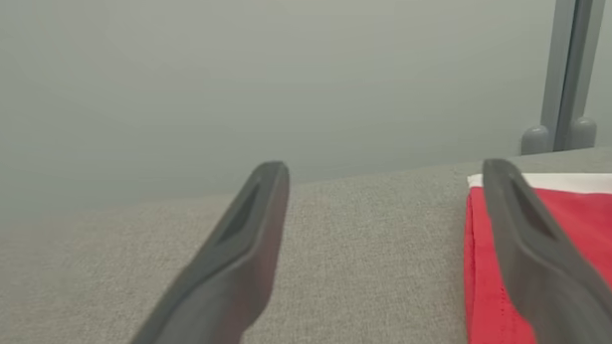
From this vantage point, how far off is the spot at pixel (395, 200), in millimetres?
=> 327 mm.
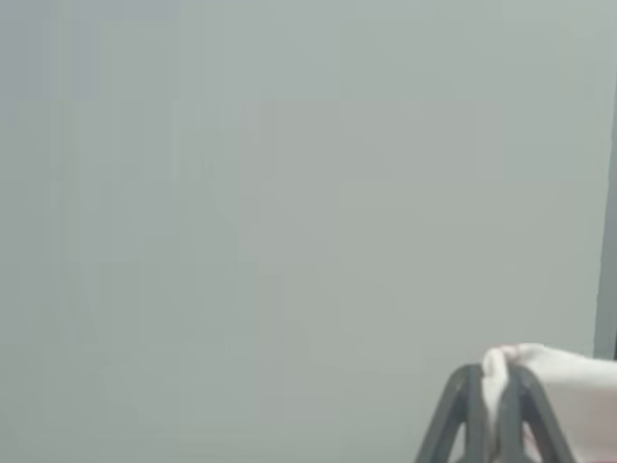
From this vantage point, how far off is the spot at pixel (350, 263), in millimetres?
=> 576 mm.
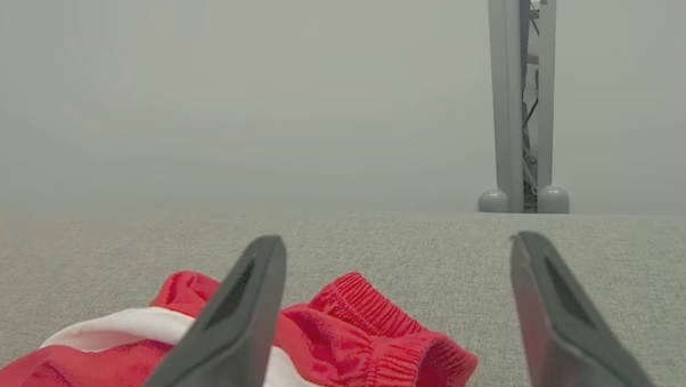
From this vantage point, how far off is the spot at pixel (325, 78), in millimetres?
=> 711 mm.
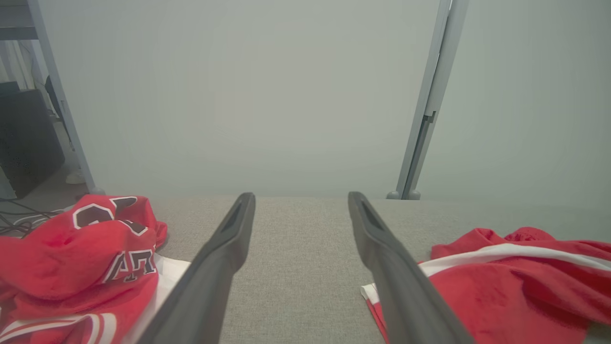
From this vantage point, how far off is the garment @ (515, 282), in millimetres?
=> 210 mm.
